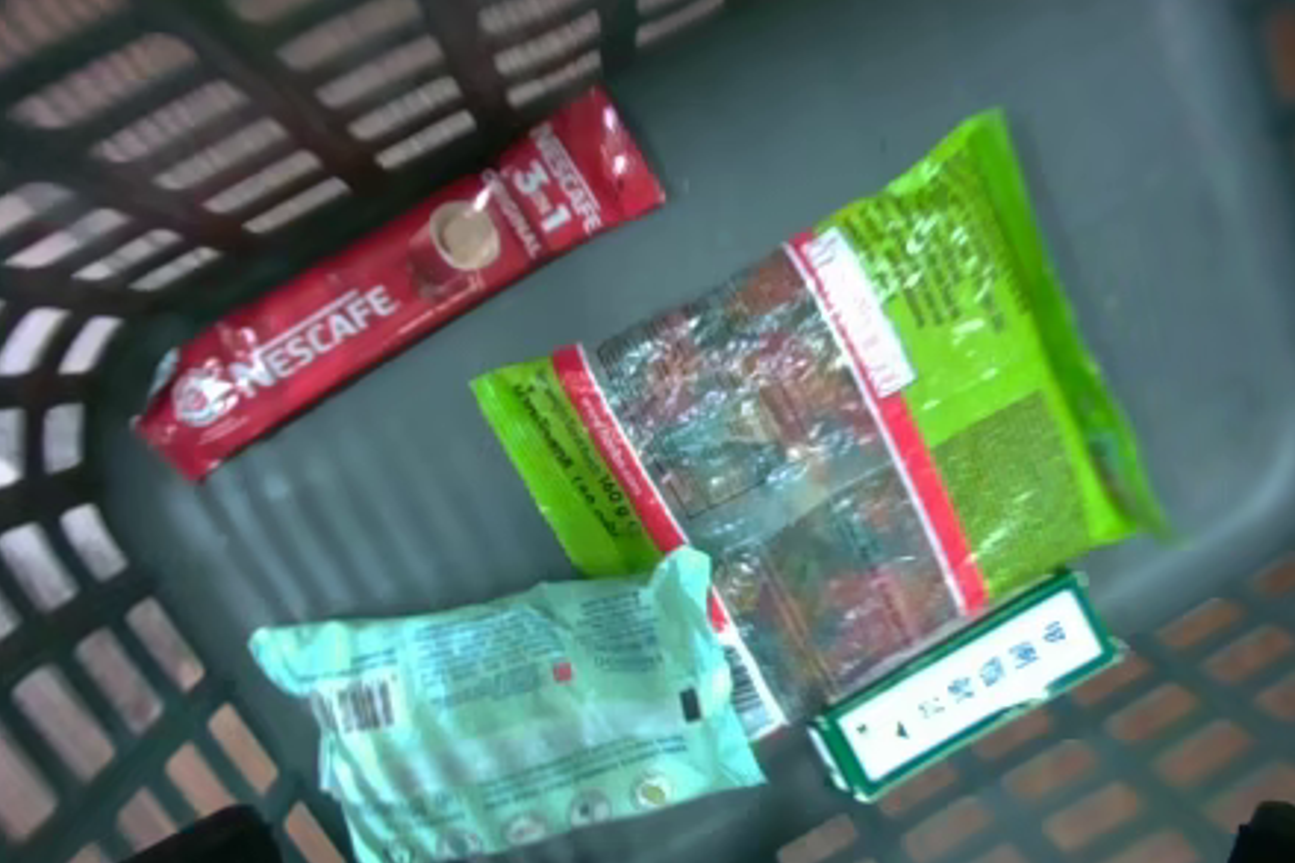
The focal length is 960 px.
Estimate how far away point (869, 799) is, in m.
0.298
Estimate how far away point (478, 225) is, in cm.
25.7
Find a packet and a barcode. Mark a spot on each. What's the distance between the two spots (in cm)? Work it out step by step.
Packet: at (566, 187), depth ≈ 26.2 cm
Barcode: at (357, 705), depth ≈ 26.2 cm
Difference across the image ≈ 15.4 cm
Depth difference = 26.2 - 26.2 = 0.0 cm
Distance = √(difference across the image² + depth difference²) = √(15.4² + 0.0²) = 15.4 cm
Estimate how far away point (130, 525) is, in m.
0.258
